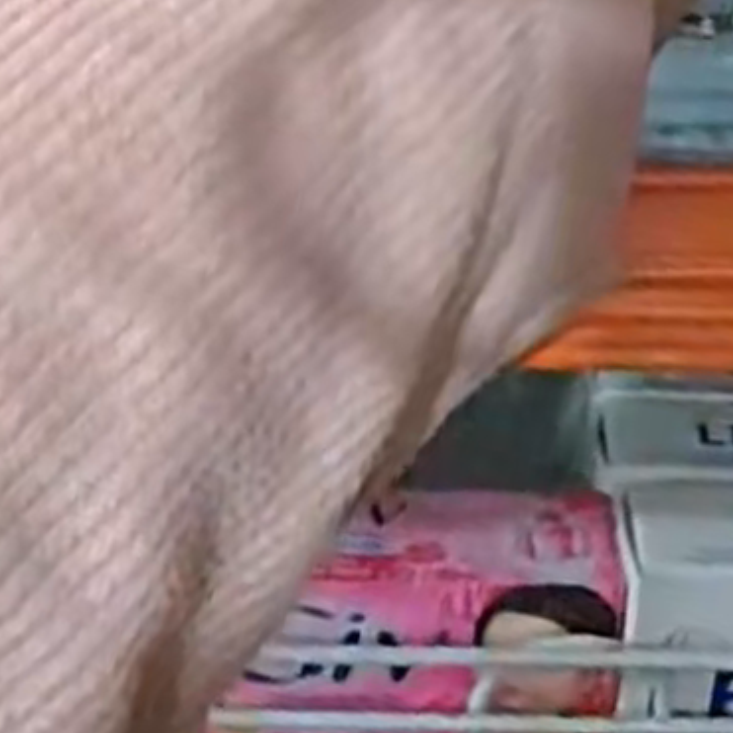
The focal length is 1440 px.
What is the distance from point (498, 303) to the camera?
19.7 centimetres

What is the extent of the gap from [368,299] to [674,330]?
0.11m

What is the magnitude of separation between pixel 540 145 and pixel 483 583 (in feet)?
0.47

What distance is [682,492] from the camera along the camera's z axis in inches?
12.39

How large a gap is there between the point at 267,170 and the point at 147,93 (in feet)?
0.05

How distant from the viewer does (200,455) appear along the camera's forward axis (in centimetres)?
15.1

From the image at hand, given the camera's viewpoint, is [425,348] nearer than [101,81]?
No

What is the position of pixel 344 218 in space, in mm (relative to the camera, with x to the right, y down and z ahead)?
(-2, -16, 160)

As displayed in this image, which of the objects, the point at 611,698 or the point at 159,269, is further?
the point at 611,698

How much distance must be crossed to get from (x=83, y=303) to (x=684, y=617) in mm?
191

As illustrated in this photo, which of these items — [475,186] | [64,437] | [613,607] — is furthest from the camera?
[613,607]

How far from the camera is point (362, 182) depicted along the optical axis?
0.16 metres

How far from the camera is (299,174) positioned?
15.6 cm

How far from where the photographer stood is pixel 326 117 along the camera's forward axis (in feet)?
0.52

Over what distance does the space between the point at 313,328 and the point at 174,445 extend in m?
0.02

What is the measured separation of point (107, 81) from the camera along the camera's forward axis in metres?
0.15

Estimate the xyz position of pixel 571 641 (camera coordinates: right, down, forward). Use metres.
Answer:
(0.044, 0.059, 0.306)

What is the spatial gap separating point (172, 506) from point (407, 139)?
0.163 feet

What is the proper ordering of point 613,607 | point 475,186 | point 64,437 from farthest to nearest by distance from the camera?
point 613,607
point 475,186
point 64,437

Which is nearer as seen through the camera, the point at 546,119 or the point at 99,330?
the point at 99,330

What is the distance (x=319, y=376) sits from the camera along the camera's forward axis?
16.4 centimetres

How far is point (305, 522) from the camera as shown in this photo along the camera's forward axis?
0.559 ft

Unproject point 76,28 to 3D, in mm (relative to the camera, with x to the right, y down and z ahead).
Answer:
(-30, -35, 153)
